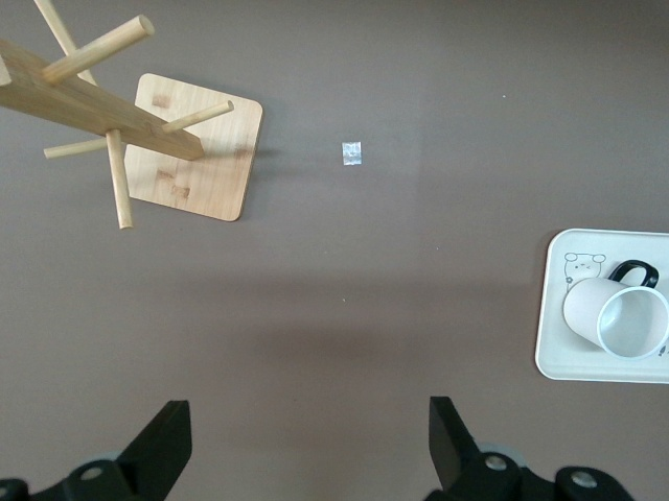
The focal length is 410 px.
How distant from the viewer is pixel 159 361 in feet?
1.87

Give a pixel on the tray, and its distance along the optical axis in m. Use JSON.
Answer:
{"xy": [550, 325], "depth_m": 0.577}

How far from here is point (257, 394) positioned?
1.900ft

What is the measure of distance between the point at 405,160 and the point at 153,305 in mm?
399

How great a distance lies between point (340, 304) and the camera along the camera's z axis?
0.57 meters

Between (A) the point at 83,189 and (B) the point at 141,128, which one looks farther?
(A) the point at 83,189

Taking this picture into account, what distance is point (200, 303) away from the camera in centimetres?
56.0

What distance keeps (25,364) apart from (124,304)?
168mm

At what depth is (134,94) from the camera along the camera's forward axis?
524mm

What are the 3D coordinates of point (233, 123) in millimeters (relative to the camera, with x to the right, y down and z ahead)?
(-136, -172, 527)

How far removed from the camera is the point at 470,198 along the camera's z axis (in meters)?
0.55

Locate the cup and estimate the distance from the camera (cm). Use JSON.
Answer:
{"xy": [616, 314], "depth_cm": 58.1}

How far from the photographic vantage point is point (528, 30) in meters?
0.53

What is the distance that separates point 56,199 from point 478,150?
1.869ft

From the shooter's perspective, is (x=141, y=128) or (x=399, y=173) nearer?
(x=141, y=128)

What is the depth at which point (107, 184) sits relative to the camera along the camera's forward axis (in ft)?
1.76

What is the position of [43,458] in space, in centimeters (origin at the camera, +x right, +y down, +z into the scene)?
(-42.6, 29.6, 58.2)

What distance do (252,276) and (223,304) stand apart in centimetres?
5.7

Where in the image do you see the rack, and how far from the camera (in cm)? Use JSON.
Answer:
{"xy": [200, 156], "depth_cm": 52.8}
